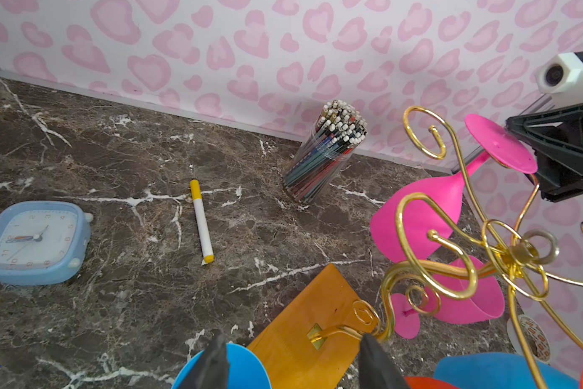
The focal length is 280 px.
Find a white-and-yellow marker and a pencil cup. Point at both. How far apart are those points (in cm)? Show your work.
White-and-yellow marker: pixel (194, 183), depth ≈ 48.8 cm
Pencil cup: pixel (340, 127), depth ≈ 44.3 cm
Difference in the image plane ≈ 25.7 cm
Depth difference = 48.8 - 44.3 = 4.5 cm
Straight-line distance = √(difference in the image plane² + depth difference²) = √(25.7² + 4.5²) = 26.1 cm
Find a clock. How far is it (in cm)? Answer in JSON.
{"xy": [34, 248], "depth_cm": 32.9}
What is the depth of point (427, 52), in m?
0.58
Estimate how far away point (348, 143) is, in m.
0.45
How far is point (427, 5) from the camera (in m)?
0.51
